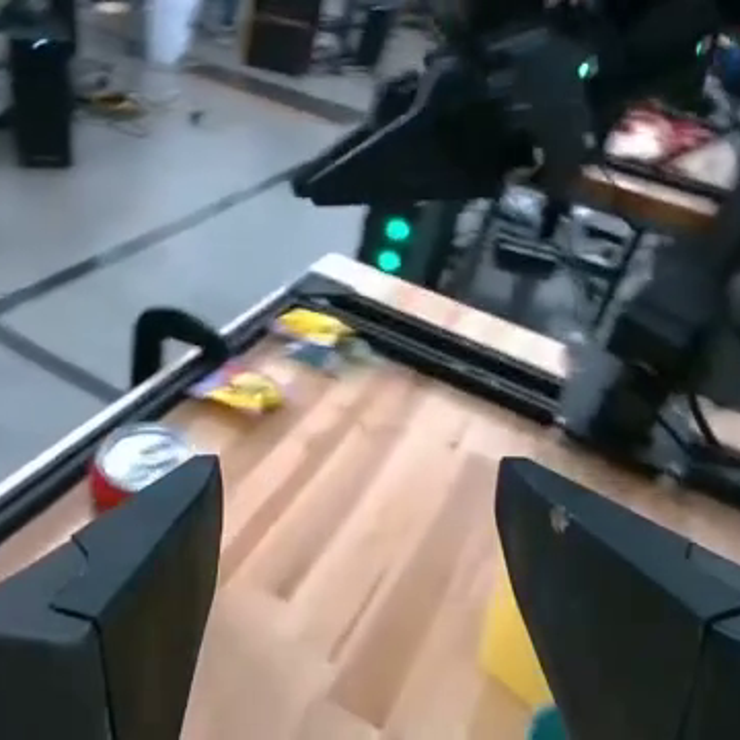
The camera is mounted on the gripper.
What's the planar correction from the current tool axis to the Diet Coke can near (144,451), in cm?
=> The gripper should go 10.2 centimeters to the left and 11.4 centimeters down.
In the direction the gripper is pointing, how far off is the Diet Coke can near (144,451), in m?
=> Approx. 0.243 meters.
